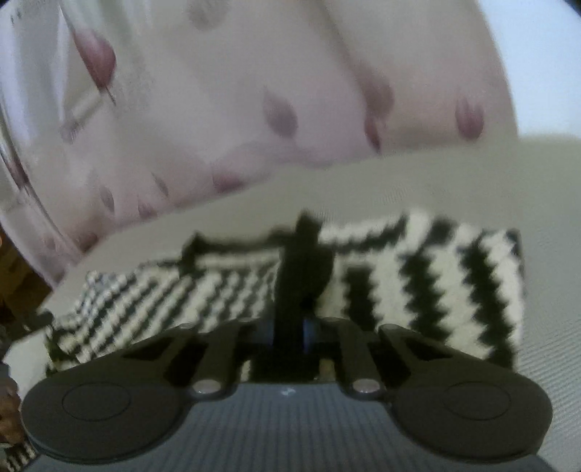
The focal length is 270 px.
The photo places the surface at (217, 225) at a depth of 15.5 inches.
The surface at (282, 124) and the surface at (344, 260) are 11.3 inches apart.
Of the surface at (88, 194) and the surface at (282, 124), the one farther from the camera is the surface at (88, 194).
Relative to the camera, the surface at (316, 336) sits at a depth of 3.5 inches.
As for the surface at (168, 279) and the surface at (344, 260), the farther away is the surface at (168, 279).
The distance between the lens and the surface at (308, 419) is 1.8 inches.
